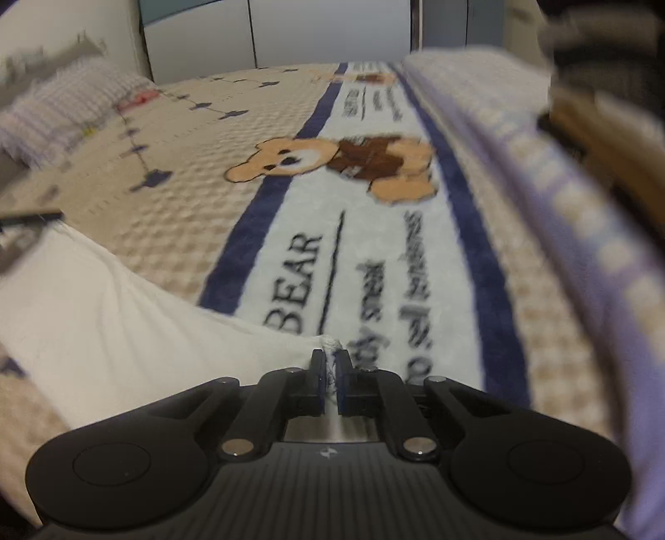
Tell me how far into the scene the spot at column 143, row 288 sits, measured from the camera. 21.3 cm.
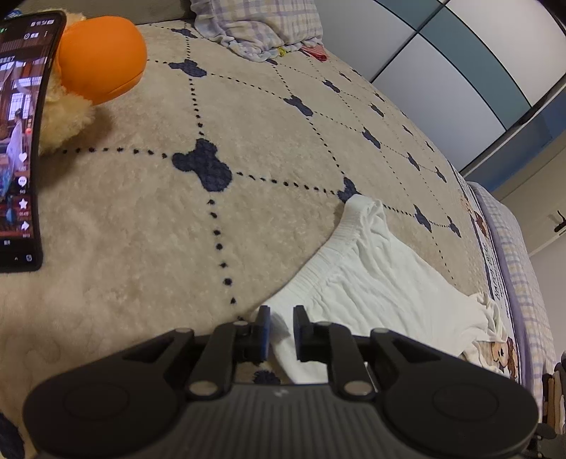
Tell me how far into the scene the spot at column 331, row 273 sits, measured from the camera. 22.6 cm.
